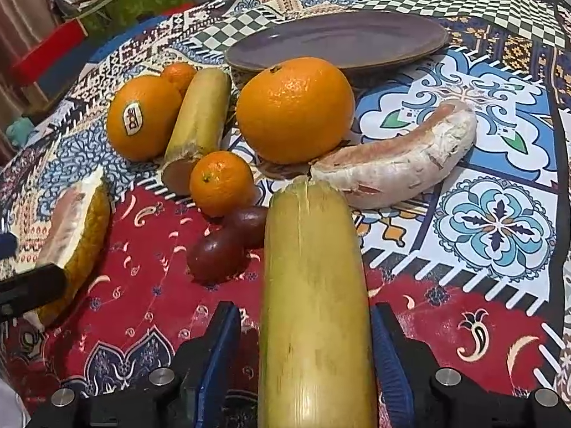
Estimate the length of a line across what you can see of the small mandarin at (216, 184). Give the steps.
Actual size: about 3.4 cm
Edges: (190, 195), (251, 171)
Size in the image = sqrt((251 - 190)^2 + (195 - 171)^2) = 66 px
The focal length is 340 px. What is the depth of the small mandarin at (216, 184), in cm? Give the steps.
Distance from the camera = focal length * actual size / size in the image = 340 * 3.4 / 66 = 17.5 cm
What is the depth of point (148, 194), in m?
0.203
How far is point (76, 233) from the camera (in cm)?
16.3
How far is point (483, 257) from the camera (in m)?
0.129
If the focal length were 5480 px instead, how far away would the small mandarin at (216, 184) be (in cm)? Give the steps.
Distance from the camera = focal length * actual size / size in the image = 5480 * 3.4 / 66 = 282.3 cm
